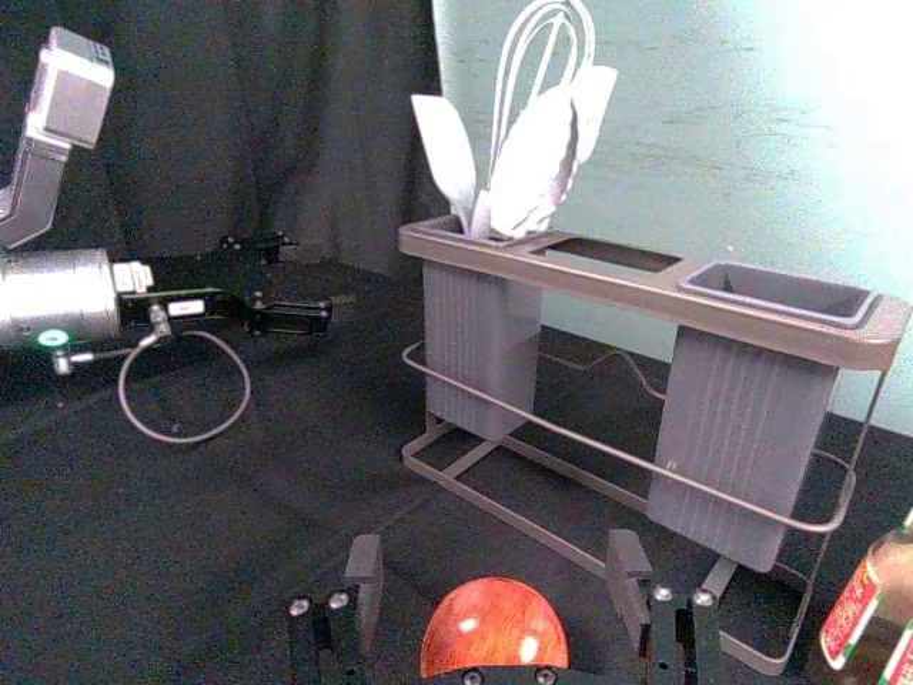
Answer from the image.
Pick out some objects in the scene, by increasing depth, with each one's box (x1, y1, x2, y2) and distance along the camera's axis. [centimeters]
1. gray plastic utensil cup: [648, 327, 837, 572]; 22.6 cm
2. white spatula: [571, 66, 618, 164]; 27.9 cm
3. brown metal utensil rack: [399, 217, 912, 675]; 30.8 cm
4. gray plastic utensil cup: [424, 261, 542, 441]; 30.9 cm
5. white spatula: [412, 96, 476, 233]; 32.0 cm

